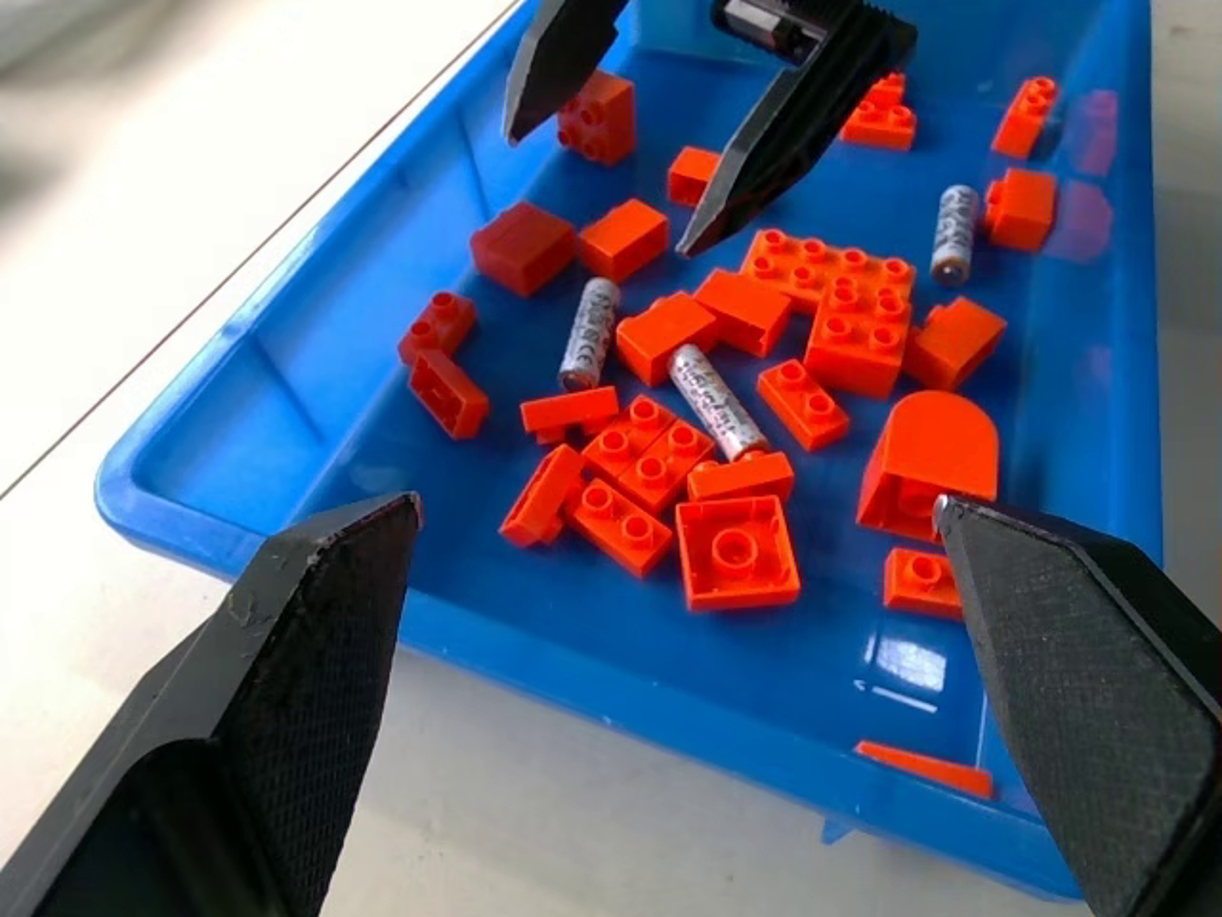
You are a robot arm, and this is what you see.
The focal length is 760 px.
the orange brick at pixel (816, 421) real-world length (inches) = 1.1
the orange brick at pixel (816, 421) physical width (inches) = 0.6
depth reading for the battery at pixel (701, 386) (inches) = 9.2
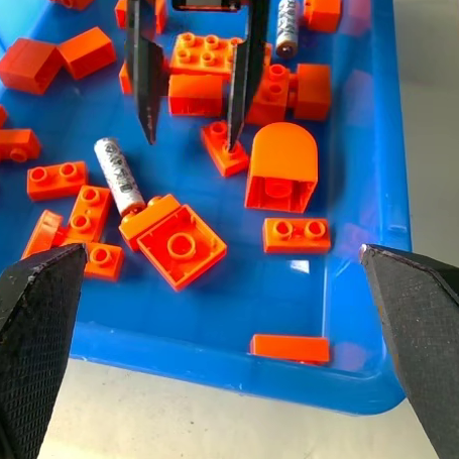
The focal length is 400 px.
the battery at pixel (129, 200) physical width (inches) = 0.5
depth reading for the orange brick at pixel (285, 235) (inches) = 7.0
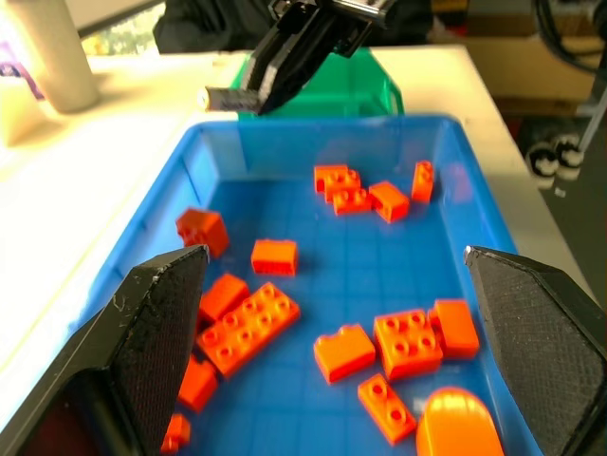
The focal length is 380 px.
depth reading for the orange brick at pixel (344, 353) (inches) = 8.0
